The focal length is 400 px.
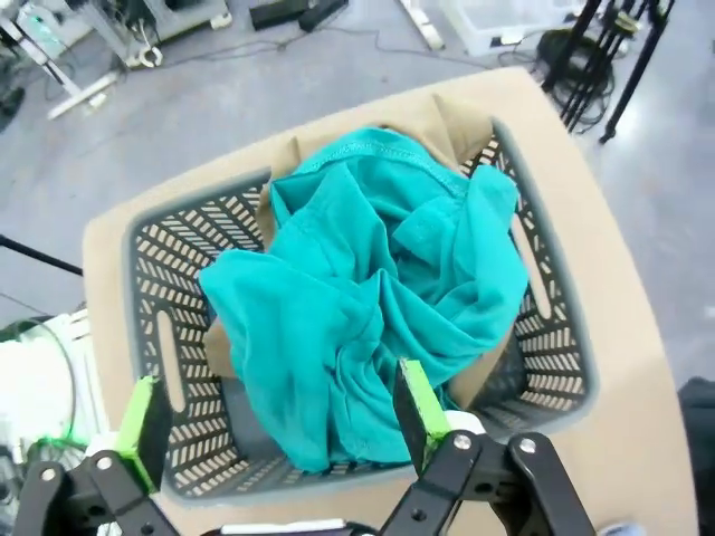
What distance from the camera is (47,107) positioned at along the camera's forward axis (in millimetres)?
1716

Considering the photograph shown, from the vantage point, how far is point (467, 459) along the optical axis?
8.4 cm

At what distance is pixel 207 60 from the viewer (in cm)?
161.1

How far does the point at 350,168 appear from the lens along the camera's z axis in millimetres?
240

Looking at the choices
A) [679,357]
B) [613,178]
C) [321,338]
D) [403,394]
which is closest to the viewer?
[403,394]

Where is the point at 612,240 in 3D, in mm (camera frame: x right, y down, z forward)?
(262, -38, 361)

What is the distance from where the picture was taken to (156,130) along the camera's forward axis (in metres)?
1.54

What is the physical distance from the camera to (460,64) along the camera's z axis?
1.48 meters

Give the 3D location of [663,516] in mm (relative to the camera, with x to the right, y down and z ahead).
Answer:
(323, 254, 284)

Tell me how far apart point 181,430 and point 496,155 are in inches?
12.75

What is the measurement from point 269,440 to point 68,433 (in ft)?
1.45

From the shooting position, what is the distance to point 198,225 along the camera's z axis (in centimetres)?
32.0

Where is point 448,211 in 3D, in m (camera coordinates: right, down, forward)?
(0.052, -0.038, 0.231)

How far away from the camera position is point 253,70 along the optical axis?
5.131ft

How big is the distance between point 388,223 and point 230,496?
8.17 inches

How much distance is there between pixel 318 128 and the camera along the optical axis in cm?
43.1

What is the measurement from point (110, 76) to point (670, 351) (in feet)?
9.08

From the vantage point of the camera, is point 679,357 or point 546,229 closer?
point 546,229

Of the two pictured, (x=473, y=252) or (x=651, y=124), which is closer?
(x=473, y=252)

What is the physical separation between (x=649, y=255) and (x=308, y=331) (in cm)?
146.8

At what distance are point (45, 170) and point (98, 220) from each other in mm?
1798

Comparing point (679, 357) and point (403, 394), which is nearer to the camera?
point (403, 394)

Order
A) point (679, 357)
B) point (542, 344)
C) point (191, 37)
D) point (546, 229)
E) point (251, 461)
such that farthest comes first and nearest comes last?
point (191, 37) → point (679, 357) → point (251, 461) → point (542, 344) → point (546, 229)
